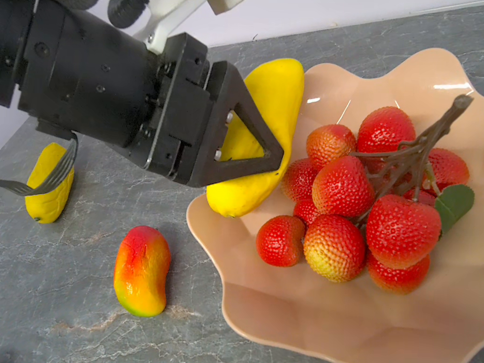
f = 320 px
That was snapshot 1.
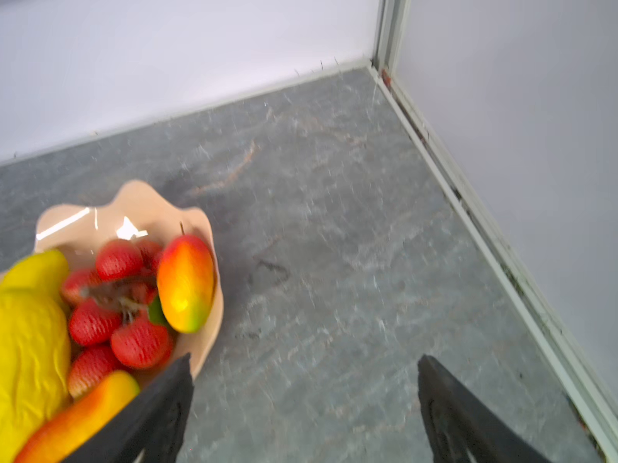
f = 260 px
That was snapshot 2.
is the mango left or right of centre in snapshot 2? Left
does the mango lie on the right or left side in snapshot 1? Left
